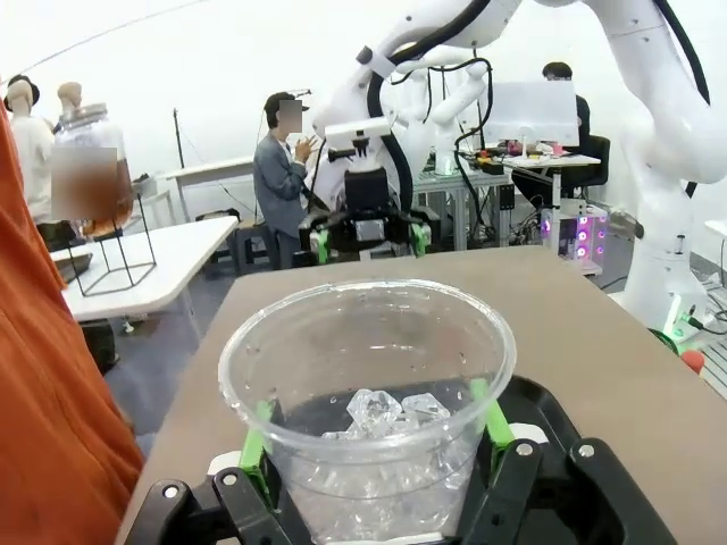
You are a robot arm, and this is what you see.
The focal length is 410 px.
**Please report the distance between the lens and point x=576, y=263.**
260.0 cm

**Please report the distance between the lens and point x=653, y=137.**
50.8 cm

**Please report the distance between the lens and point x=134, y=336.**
240.0 cm

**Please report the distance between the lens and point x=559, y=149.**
231.6 cm

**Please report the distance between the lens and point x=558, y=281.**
62.1 cm

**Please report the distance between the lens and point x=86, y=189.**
62.1 cm

